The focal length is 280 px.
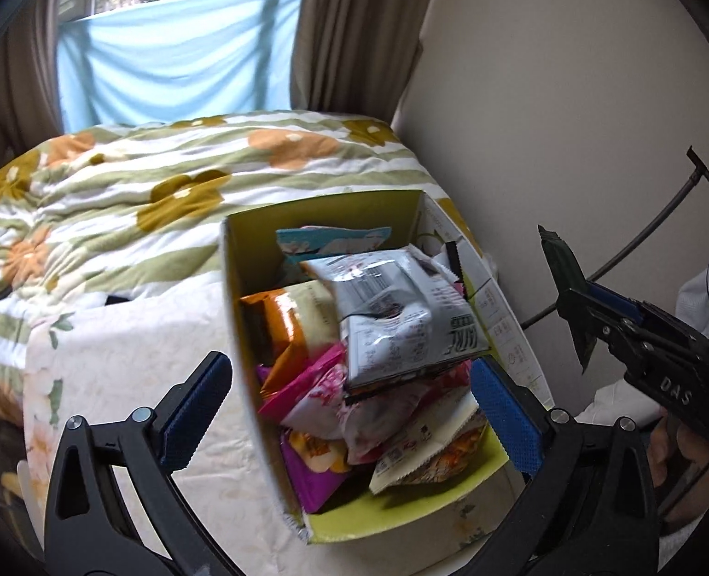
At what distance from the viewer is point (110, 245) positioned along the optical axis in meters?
0.517

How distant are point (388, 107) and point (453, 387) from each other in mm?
1384

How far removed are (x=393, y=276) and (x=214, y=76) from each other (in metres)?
1.398

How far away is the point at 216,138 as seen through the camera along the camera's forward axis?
761 mm

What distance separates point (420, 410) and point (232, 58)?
1.459m

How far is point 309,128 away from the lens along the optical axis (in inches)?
37.44

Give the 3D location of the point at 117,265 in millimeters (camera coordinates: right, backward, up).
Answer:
(-566, -500, 46)

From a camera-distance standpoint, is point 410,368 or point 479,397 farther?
point 410,368

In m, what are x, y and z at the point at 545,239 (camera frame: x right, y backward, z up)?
(0.113, -0.138, 0.027)

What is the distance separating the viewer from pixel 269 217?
0.913 feet

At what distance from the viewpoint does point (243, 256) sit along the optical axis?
288 millimetres

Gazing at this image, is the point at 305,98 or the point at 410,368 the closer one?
the point at 410,368

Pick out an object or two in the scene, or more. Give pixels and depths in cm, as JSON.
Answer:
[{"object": "orange packet", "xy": [279, 329], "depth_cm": 20.9}, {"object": "yellow-green box", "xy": [398, 504], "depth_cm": 16.9}, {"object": "pale floral cloth", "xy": [122, 362], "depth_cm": 25.4}, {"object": "flowered duvet", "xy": [122, 187], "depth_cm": 58.9}, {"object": "grey-and-white packet", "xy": [398, 316], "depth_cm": 15.9}]

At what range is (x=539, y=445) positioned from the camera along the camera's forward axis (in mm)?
59

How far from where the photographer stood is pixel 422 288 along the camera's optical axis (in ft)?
0.539

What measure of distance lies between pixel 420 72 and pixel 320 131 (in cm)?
56.7

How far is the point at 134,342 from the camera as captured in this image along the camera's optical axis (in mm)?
273

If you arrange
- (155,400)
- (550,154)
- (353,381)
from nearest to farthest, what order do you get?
1. (353,381)
2. (155,400)
3. (550,154)
